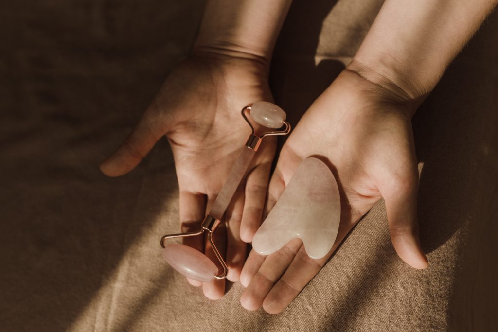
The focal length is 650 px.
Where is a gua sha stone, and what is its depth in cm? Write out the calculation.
Position in the image: (303, 212)
Edge pixels: (268, 254), (330, 170)
Size in the image = sqrt((330 - 268)^2 + (254 - 170)^2) = 104 px
Actual size ≈ 7.2 cm
Depth = focal length * actual size / size in the image = 650 * 7.2 / 104 = 45.0 cm
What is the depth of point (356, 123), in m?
0.459
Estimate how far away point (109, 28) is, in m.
0.568
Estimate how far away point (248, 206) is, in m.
0.470
